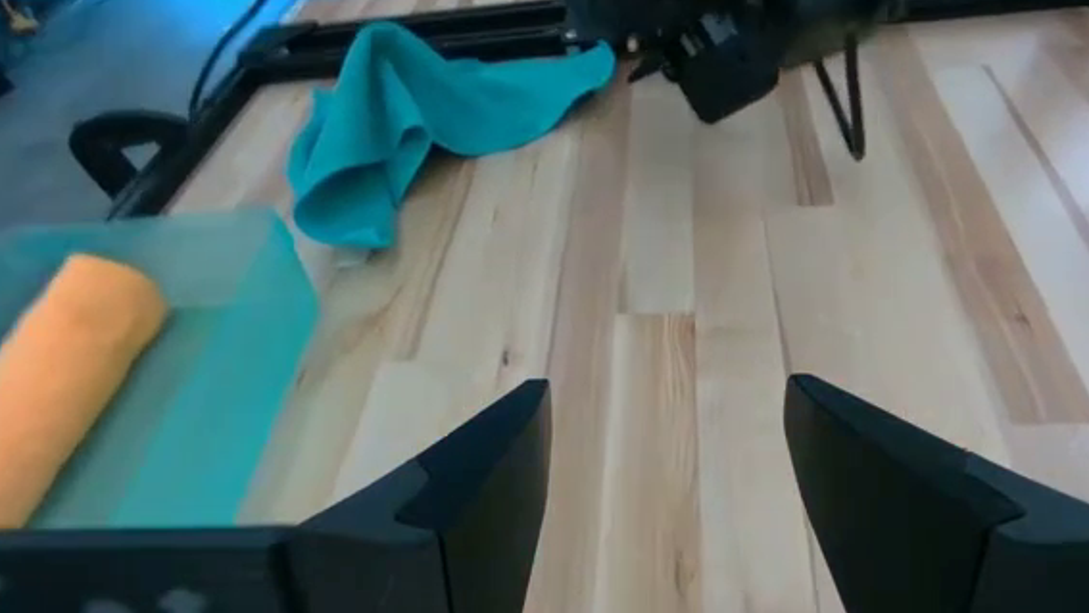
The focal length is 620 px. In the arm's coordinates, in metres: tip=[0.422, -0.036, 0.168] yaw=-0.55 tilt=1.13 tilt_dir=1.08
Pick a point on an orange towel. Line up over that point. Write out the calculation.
Orange towel: at (83, 335)
Spot straight below the gripper: below the image
Gap right in the image: about -0.319 m
Gap up in the image: about 0.160 m
Image right, in the arm's axes = (cos(yaw), sin(yaw)) = (cos(-0.55), sin(-0.55)) = (0.853, -0.523)
Image up, in the arm's axes = (-sin(yaw), cos(yaw)) = (0.523, 0.853)
Move = gap right * image right + gap up * image up = -0.319 * (0.853, -0.523) + 0.160 * (0.523, 0.853) = (-0.188, 0.303) m
New position = tip + move = (0.422, -0.036) + (-0.188, 0.303) = (0.234, 0.267) m
Distance to move = sqrt((-0.188)^2 + 0.303^2) = 0.357 m
Lined up before moving (within 0.02 m)? 0.357 >= 0.02, so no
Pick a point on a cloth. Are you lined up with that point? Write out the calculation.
Cloth: at (411, 100)
Spot straight below the gripper: below the image
Gap right in the image: about -0.158 m
Gap up in the image: about 0.331 m
Image right, in the arm's axes = (cos(yaw), sin(yaw)) = (cos(-0.55), sin(-0.55)) = (0.853, -0.523)
Image up, in the arm's axes = (-sin(yaw), cos(yaw)) = (0.523, 0.853)
Move = gap right * image right + gap up * image up = -0.158 * (0.853, -0.523) + 0.331 * (0.523, 0.853) = (0.038, 0.365) m
New position = tip + move = (0.422, -0.036) + (0.038, 0.365) = (0.460, 0.329) m
Distance to move = sqrt(0.038^2 + 0.365^2) = 0.367 m
Lined up (within 0.02 m)? 0.367 >= 0.02, so no
